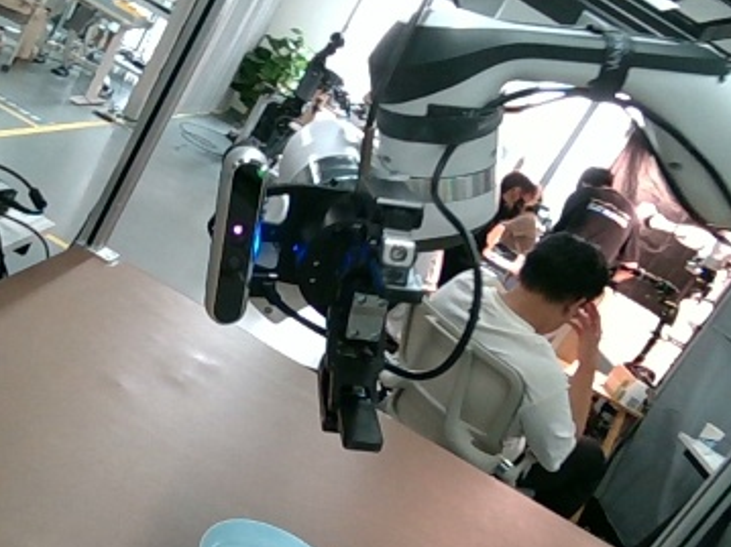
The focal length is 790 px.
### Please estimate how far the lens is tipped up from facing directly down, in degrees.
about 80°

